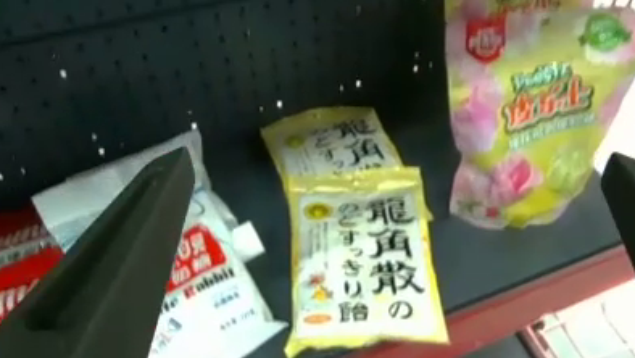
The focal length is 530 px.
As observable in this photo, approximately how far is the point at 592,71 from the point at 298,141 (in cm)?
30.3

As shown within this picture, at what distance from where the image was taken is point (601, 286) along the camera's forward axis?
19.68 inches

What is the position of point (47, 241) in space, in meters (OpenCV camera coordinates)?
(-0.243, 0.057, 0.496)

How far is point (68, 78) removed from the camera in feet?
1.68

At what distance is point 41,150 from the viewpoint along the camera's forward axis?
0.55 metres

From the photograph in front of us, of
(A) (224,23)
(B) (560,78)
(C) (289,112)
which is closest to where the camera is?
(B) (560,78)

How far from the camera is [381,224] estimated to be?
49.4 cm

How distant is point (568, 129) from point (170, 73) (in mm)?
385

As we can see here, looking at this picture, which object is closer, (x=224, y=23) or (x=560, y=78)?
(x=560, y=78)

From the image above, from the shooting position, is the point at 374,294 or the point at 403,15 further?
the point at 403,15

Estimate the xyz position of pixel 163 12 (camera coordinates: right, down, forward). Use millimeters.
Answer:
(-140, -153, 501)

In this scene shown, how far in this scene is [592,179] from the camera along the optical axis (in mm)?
551

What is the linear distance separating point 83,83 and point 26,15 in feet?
0.24

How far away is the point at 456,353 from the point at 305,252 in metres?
0.17

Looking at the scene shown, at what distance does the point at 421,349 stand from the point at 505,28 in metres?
0.28

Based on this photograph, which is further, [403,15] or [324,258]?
[403,15]

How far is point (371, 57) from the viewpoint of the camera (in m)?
0.61

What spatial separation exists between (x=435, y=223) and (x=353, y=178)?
0.313 ft

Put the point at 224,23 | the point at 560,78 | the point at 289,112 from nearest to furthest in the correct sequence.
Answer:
the point at 560,78 → the point at 224,23 → the point at 289,112

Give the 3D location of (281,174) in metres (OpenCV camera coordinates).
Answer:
(-0.037, -0.003, 0.566)

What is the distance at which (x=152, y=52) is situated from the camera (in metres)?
0.52

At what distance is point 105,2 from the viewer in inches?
18.89

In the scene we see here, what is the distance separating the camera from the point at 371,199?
1.708 feet
